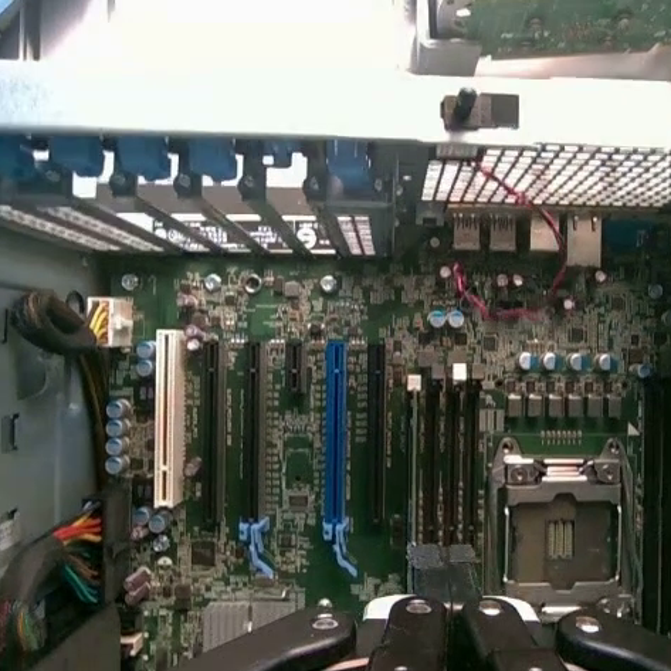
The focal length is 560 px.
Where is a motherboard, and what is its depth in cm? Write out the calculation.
Location: (334, 433)
Opposite edges: (109, 470), (642, 405)
Size in pixels = √((642 - 109)² + (470 - 405)²) = 537 px
Physical size ≈ 27.5 cm
Depth = focal length · physical size / size in pixels = 560 · 27.5 / 537 = 28.7 cm
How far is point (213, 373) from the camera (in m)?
0.279
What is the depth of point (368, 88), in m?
0.138
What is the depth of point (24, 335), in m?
0.219
